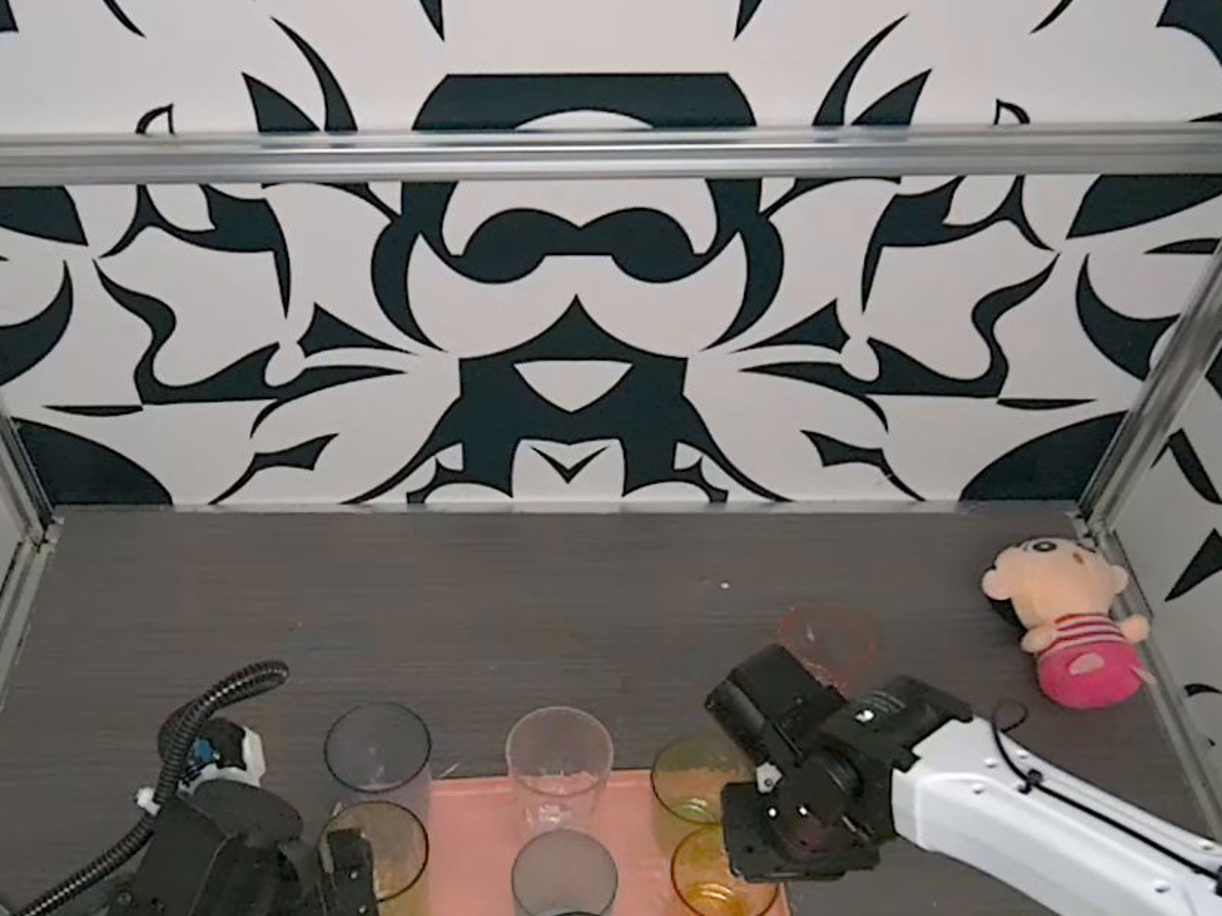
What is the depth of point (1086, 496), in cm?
128.7
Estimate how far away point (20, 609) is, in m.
1.211
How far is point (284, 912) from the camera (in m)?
0.644
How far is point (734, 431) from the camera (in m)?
1.221
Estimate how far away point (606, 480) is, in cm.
126.7
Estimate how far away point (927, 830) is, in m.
0.591
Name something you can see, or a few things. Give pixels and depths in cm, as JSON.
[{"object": "blue-purple glass", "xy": [376, 748], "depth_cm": 88.0}, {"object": "teal glass", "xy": [554, 872], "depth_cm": 84.4}, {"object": "clear tall glass", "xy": [553, 756], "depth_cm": 88.2}, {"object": "pink plush doll", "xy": [1065, 597], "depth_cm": 107.9}]
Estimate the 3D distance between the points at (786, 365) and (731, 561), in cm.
23.7
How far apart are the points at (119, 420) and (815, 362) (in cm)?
73.5
